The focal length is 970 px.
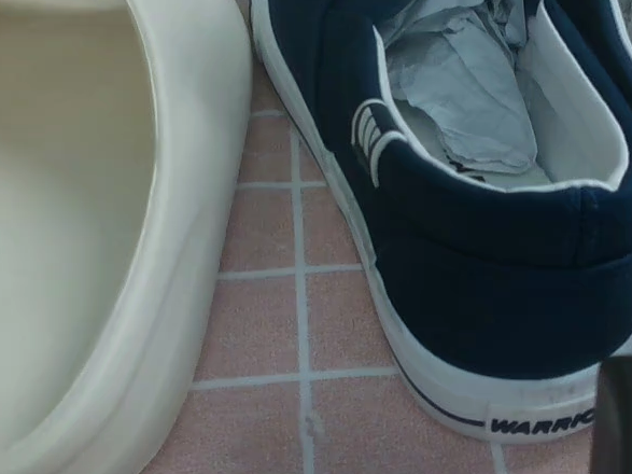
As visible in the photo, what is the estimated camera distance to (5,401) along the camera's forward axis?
273 millimetres

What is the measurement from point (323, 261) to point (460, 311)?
3.34 inches

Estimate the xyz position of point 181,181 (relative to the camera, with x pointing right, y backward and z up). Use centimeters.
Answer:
(-3.6, -25.9, 1.5)

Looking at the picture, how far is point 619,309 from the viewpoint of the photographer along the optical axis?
0.780 feet

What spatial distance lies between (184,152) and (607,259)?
11.4 cm

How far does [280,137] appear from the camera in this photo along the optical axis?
36.0 cm

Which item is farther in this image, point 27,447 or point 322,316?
point 322,316

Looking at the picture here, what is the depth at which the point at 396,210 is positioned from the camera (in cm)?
23.8

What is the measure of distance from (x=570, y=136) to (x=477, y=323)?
0.06 meters

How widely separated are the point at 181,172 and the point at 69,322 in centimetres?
6.3

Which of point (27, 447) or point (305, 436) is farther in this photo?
point (305, 436)

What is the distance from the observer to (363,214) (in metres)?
0.27

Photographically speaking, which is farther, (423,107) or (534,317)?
(423,107)

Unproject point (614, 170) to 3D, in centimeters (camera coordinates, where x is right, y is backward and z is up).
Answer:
(7.0, -22.5, 1.5)

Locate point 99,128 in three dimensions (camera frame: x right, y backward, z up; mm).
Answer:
(-75, -341, 38)

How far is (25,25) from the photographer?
36.2 centimetres

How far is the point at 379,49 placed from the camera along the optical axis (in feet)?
0.84

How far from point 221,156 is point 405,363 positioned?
82mm

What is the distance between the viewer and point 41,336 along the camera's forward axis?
287 mm

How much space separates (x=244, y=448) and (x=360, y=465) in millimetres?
32

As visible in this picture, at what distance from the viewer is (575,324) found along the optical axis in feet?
0.77
